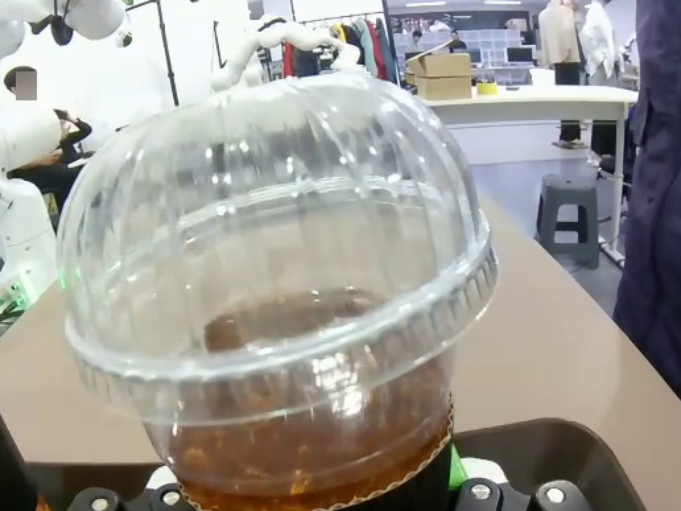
Q1. I'm trying to tell which is farther from the camera, point (x=145, y=375) or point (x=566, y=439). Answer in JSON.
A1. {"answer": "point (x=566, y=439)"}

Q2. What is the depth value of point (x=36, y=238), in millimeters? Answer in JSON.
A2. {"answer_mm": 787}

Q3. the depth at point (x=176, y=448), in millimeters? Answer in JSON.
A3. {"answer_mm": 82}

